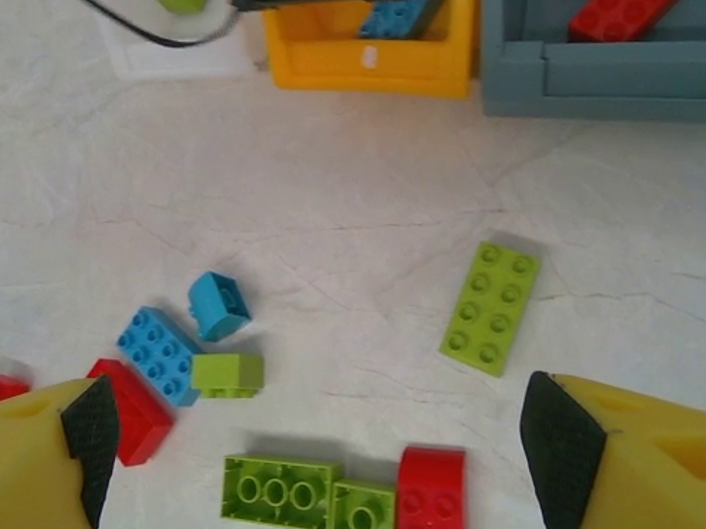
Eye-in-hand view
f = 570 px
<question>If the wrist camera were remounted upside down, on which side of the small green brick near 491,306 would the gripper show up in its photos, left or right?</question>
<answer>right</answer>
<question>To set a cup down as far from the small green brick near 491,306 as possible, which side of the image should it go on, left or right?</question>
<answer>left</answer>
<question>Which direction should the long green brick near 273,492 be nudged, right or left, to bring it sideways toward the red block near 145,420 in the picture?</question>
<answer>left</answer>
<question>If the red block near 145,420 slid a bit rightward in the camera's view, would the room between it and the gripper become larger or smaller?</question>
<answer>smaller</answer>
